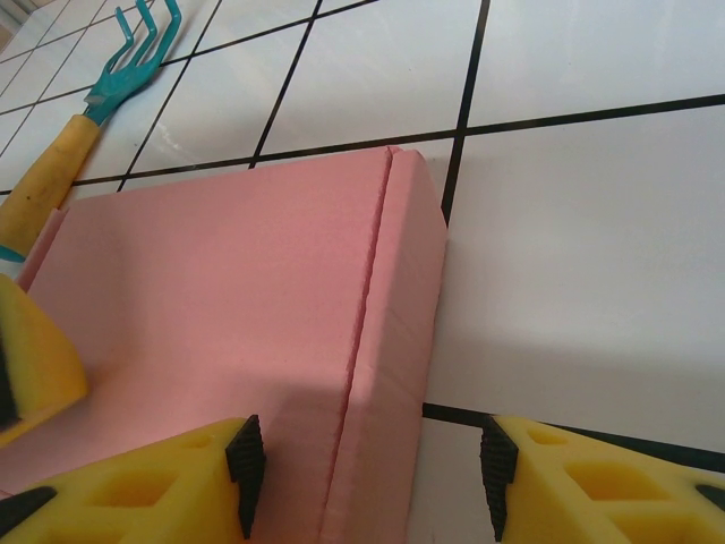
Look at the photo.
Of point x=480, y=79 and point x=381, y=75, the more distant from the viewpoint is point x=381, y=75.
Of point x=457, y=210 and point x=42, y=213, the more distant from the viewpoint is point x=42, y=213.
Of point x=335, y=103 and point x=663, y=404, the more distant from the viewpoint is point x=335, y=103.
